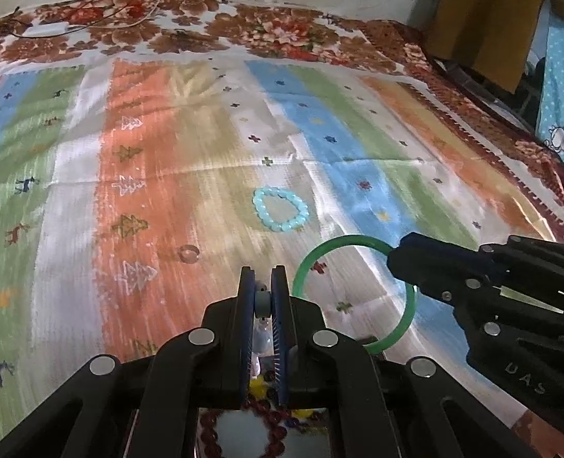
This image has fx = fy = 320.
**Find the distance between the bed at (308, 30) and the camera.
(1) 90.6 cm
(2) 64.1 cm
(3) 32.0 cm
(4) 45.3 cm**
1

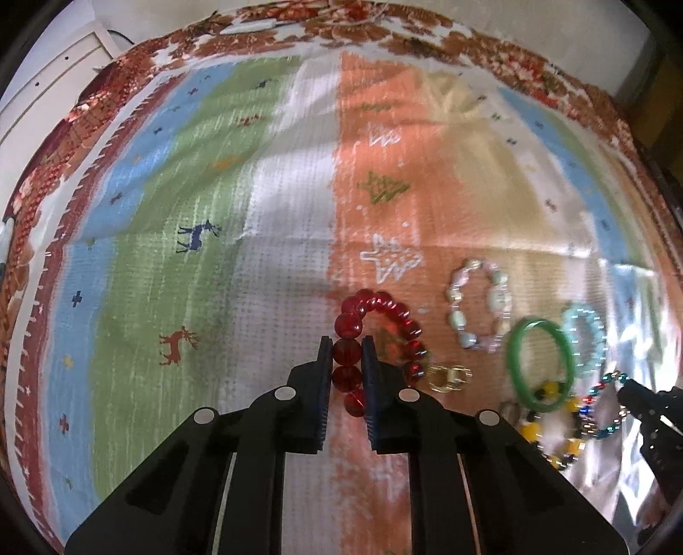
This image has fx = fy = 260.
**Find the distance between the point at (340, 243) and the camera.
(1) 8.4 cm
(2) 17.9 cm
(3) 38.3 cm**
2

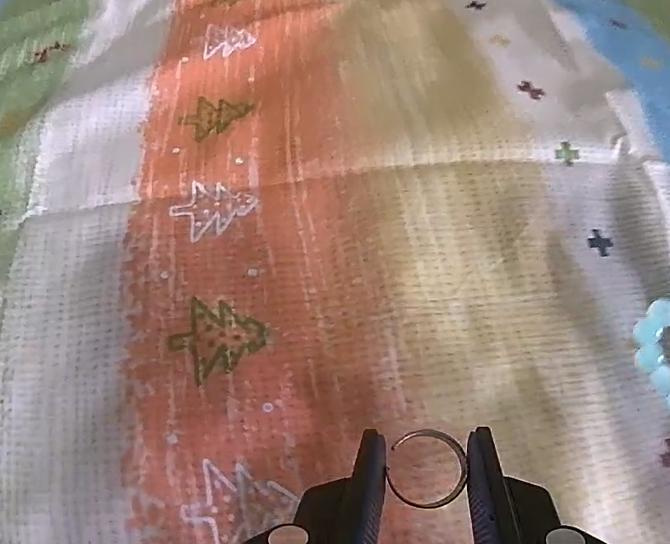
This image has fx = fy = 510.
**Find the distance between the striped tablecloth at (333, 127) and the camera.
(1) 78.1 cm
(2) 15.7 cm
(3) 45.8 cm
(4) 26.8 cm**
4

